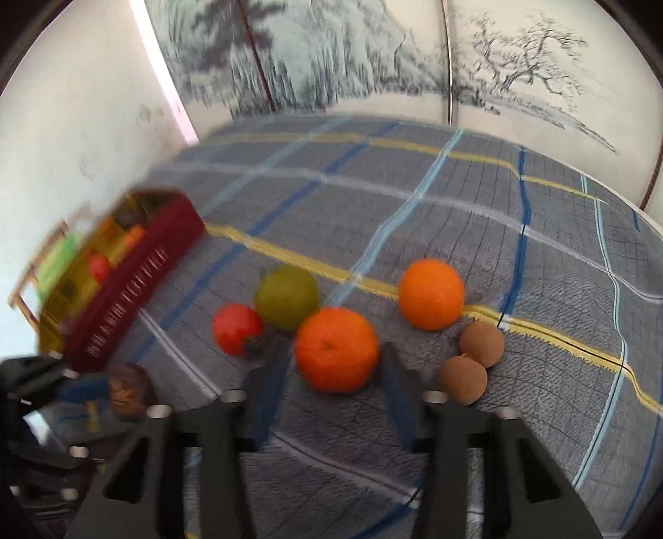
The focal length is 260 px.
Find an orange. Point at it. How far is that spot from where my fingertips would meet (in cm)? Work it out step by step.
Where the fingertips would meet: at (334, 351), depth ≈ 12.9 cm
Orange: at (431, 290), depth ≈ 11.9 cm
Forward = object depth - fingertip depth = 11.9 - 12.9 = -1.0 cm
Right of the fingertips ≈ 4.8 cm
Down from the fingertips ≈ -3.2 cm
Total distance = sqrt(forward^2 + right^2 + down^2) = sqrt((-1.0)^2 + 4.8^2 + (-3.2)^2) = 5.9 cm
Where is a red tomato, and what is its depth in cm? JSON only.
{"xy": [235, 322], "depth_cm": 13.2}
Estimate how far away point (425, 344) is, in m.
0.131
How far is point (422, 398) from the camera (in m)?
0.078
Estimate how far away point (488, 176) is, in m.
0.221
